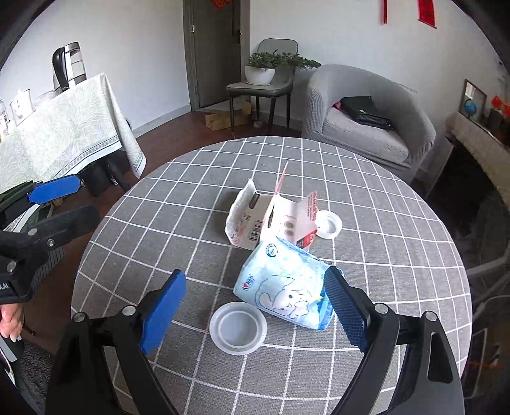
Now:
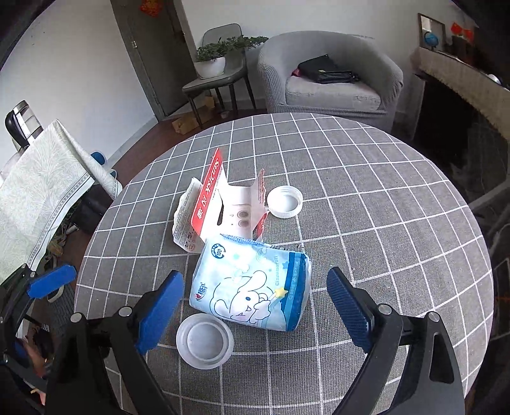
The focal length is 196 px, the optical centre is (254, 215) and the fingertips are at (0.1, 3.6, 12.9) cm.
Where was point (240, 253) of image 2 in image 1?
[288, 257]
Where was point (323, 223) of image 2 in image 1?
[352, 251]
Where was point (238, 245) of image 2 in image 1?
[289, 250]
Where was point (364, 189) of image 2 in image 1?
[387, 232]
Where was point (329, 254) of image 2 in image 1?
[354, 276]
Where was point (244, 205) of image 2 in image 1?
[291, 217]
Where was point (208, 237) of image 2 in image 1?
[264, 236]
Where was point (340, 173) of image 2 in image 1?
[371, 213]
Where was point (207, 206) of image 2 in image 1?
[265, 209]
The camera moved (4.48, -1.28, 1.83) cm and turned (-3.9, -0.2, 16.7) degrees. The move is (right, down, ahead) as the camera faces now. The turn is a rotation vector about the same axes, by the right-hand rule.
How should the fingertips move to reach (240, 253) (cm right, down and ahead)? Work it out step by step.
Same point in image 1: (288, 257)
Lens distortion: small
Without the rotation = (288, 257) rotated by (3.9, 0.2, -16.7) degrees = (297, 232)
Parallax in x = 297 - 240 = 57 px
Pixels from centre = 297 - 254 = 43 px
Depth = (focal length × move right - pixels from centre × move ahead) / parallax = (196 × 4.48 - 43 × 1.83) / 57 = (878.08 - 78.69) / 57 = 799.39 / 57 = 14.0 cm
Right of the camera = (x - centre x) × depth / focal length = (240 - 254) × 14.0 / 196 = -1.0 cm
Down from the camera = (y - centre y) × depth / focal length = (253 - 215) × 14.0 / 196 = 2.7 cm
Offset = (right, down, depth) - fingertips = (-1.0, 2.7, 14.0) - (0.1, 3.6, 12.9) = (-1.1, -0.9, 1.1) cm
Would the fingertips close on that exact spot? maybe
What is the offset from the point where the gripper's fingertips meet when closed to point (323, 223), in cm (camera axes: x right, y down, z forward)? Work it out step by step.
Same point in image 1: (352, 251)
Lens distortion: too large to triangulate
Estimated depth ≈ 15.6 cm
Right of the camera ≈ 5.7 cm
Down from the camera ≈ 0.7 cm
Offset = (right, down, depth) - fingertips = (5.7, 0.7, 15.6) - (0.1, 3.6, 12.9) = (5.6, -2.9, 2.7) cm
Would the fingertips close on that exact spot? no
